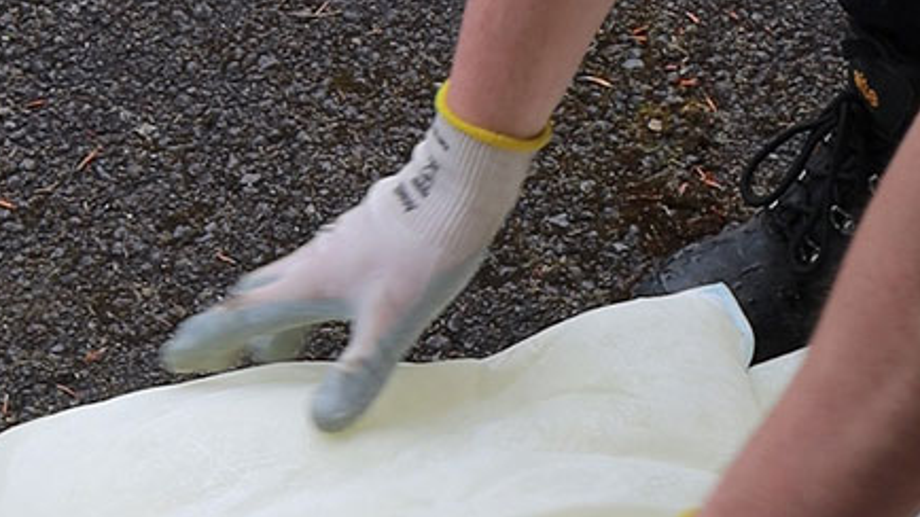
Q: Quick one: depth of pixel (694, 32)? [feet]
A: 6.1 ft
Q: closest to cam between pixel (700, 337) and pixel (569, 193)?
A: Pixel (700, 337)
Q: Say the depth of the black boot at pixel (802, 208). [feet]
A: 5.2 ft
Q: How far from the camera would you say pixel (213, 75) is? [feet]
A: 5.9 ft
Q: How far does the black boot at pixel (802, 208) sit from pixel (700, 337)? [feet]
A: 0.8 ft
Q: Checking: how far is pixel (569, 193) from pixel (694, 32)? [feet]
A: 0.7 ft
